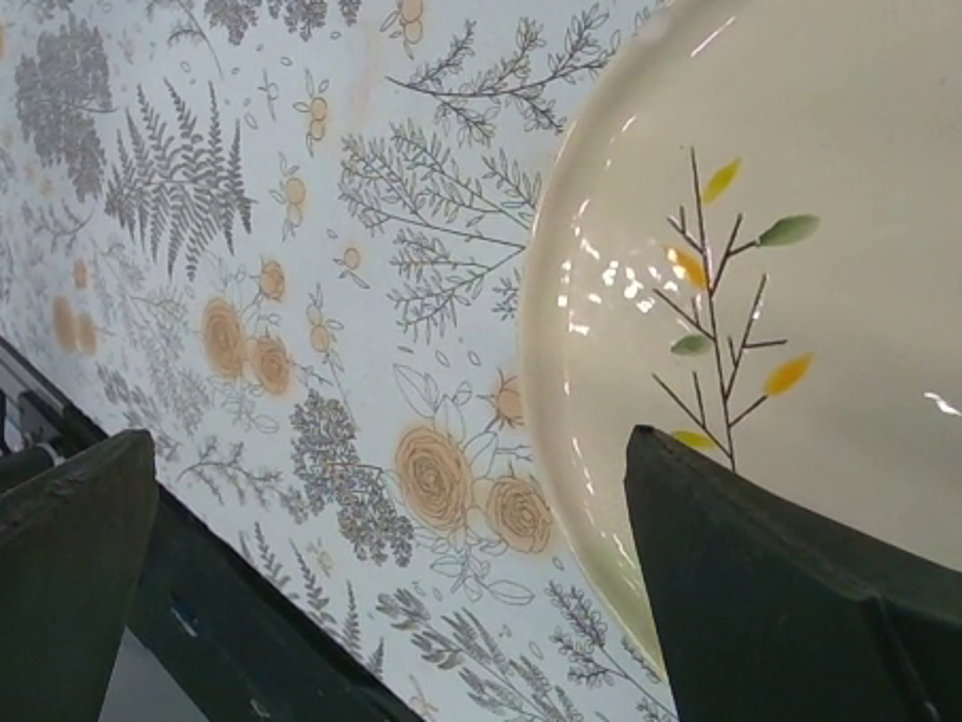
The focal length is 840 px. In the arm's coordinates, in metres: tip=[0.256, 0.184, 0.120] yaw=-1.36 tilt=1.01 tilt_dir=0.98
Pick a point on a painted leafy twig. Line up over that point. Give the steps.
Painted leafy twig: pixel (701, 262)
Spot straight below the gripper: (683, 360)
Error right in the image ≈ 0.003 m
Error up in the image ≈ 0.026 m
Image right, in the arm's axes = (cos(yaw), sin(yaw)) = (cos(-1.36), sin(-1.36)) = (0.209, -0.978)
Image up, in the arm's axes = (-sin(yaw), cos(yaw)) = (0.978, 0.209)
Move = error right × image right + error up × image up = 0.003 × (0.209, -0.978) + 0.026 × (0.978, 0.209) = (0.026, 0.002) m
New position = tip + move = (0.256, 0.184) + (0.026, 0.002) = (0.282, 0.186) m
Distance to move = √(0.026² + 0.002²) = 0.026 m
Lined up already (within 0.02 m)? 0.026 ≥ 0.02, so no
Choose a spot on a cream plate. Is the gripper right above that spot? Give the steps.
Cream plate: pixel (801, 266)
Spot straight below the gripper: (683, 360)
Error right in the image ≈ 0.028 m
Error up in the image ≈ 0.027 m
Image right, in the arm's axes = (cos(yaw), sin(yaw)) = (cos(-1.36), sin(-1.36)) = (0.209, -0.978)
Image up, in the arm's axes = (-sin(yaw), cos(yaw)) = (0.978, 0.209)
Move = error right × image right + error up × image up = 0.028 × (0.209, -0.978) + 0.027 × (0.978, 0.209) = (0.032, -0.022) m
New position = tip + move = (0.256, 0.184) + (0.032, -0.022) = (0.288, 0.162) m
Distance to move = √(0.032² + (-0.022)²) = 0.039 m
Lined up (within 0.02 m)? 0.039 ≥ 0.02, so no
